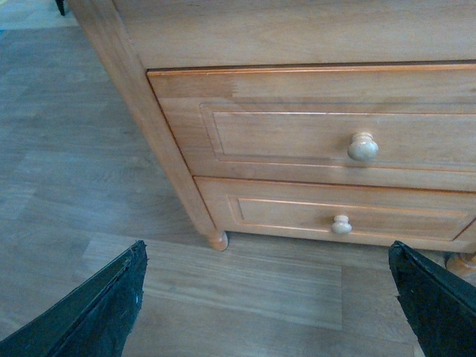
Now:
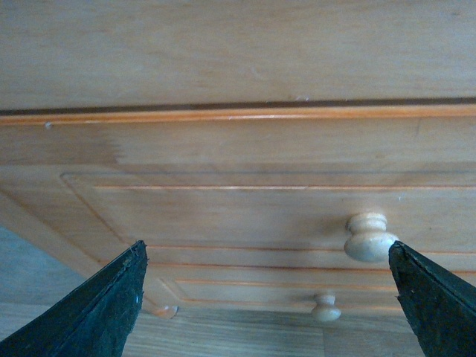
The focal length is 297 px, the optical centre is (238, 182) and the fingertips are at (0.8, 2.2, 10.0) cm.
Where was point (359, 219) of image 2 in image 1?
[356, 136]
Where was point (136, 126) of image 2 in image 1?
[248, 75]
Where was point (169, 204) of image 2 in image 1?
[251, 125]
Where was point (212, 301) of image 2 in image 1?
[259, 224]
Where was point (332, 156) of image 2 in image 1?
[339, 93]
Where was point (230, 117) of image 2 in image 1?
[291, 70]
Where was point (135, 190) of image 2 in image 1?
[235, 114]
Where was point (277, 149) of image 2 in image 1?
[312, 89]
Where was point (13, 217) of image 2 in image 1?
[158, 136]
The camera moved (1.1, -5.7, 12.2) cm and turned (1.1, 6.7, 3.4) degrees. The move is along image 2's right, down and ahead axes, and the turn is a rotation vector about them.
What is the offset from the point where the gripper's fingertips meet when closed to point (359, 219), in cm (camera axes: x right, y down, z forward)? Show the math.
In image 1: (356, 136)
Lens distortion: small
Corrected for the turn = (356, 136) rotated by (-1.1, -6.7, -3.4) degrees = (315, 138)
Shift in y = 138 - 219 = -81 px
Pixels from centre = 138 - 182 = -44 px
Depth = (focal length * move down - pixels from centre * move ahead) / shift = (297 * (-5.7) - (-44) * 12.2) / (-81) = (-1692.9 - (-536.8)) / (-81) = -1156.1 / (-81) = 14.3 cm
Right of the camera = (x - centre x) * depth / focal length = (359 - 238) * 14.3 / 297 = 5.8 cm
Down from the camera = (y - centre y) * depth / focal length = (219 - 182) * 14.3 / 297 = 1.8 cm
From the fingertips = (right, down, depth) - fingertips = (5.8, 1.8, 14.3) - (0.8, 2.2, 10.0) = (5.0, -0.4, 4.3) cm
Between the fingers? no
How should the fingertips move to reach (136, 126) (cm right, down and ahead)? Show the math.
In image 1: (248, 75)
Lens distortion: small
Corrected for the turn = (248, 75) rotated by (-1.1, -6.7, -3.4) degrees = (207, 82)
Shift in x = 207 - 136 = 71 px
Pixels from centre = 207 - 238 = -31 px
Depth = (focal length * move right - pixels from centre * move ahead) / shift = (297 * 1.1 - (-31) * 12.2) / 71 = (326.7 - (-378.2)) / 71 = 704.9 / 71 = 9.9 cm
Right of the camera = (x - centre x) * depth / focal length = (136 - 238) * 9.9 / 297 = -3.4 cm
Down from the camera = (y - centre y) * depth / focal length = (126 - 182) * 9.9 / 297 = -1.9 cm
From the fingertips = (right, down, depth) - fingertips = (-3.4, -1.9, 9.9) - (0.8, 2.2, 10.0) = (-4.2, -4.1, -0.1) cm
Between the fingers? no
